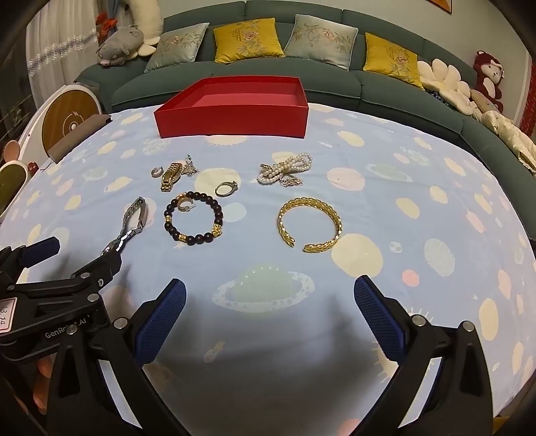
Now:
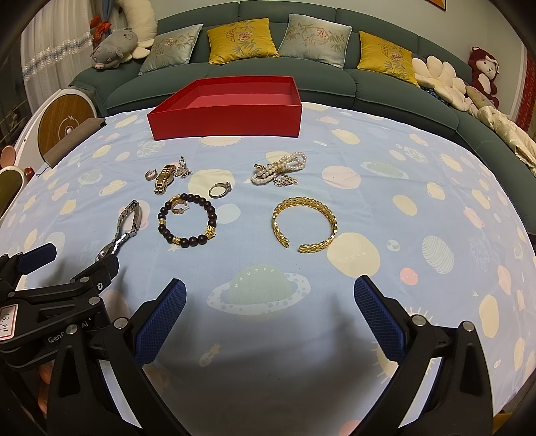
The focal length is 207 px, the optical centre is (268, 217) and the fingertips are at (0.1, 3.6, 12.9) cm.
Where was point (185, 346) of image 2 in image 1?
[188, 344]
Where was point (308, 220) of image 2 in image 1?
[313, 220]
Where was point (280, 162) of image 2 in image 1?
[286, 162]
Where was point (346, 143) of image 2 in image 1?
[351, 145]
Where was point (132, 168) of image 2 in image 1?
[138, 166]
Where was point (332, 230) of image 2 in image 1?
[336, 231]
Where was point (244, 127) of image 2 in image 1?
[250, 127]
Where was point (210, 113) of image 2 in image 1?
[216, 112]
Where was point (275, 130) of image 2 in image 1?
[281, 130]
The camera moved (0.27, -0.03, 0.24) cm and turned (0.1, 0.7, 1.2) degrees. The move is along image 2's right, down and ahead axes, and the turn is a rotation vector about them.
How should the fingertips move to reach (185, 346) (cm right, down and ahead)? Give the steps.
Match in image 1: (188, 344)
Lens distortion: too large to triangulate
Estimated depth ≈ 11.1 cm
Right of the camera ≈ -5.6 cm
Down from the camera ≈ 8.7 cm
From the fingertips = (right, down, depth) − fingertips = (-5.6, 8.7, 11.1) − (0.1, 3.6, 12.9) = (-5.7, 5.1, -1.8) cm
Between the fingers? no
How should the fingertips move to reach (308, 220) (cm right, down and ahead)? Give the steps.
Match in image 1: (313, 220)
Lens distortion: small
With the camera's turn undone = (313, 220) rotated by (-0.1, -0.7, -1.2) degrees = (310, 219)
Parallax in x = 310 − 308 = 2 px, too small to triangulate
Estimated depth ≈ 18.5 cm
Right of the camera = (x − centre x) × depth ÷ focal length = (308 − 268) × 18.5 ÷ 207 = 3.6 cm
Down from the camera = (y − centre y) × depth ÷ focal length = (220 − 217) × 18.5 ÷ 207 = 0.3 cm
From the fingertips = (right, down, depth) − fingertips = (3.6, 0.3, 18.5) − (0.1, 3.6, 12.9) = (3.5, -3.3, 5.6) cm
Between the fingers? no
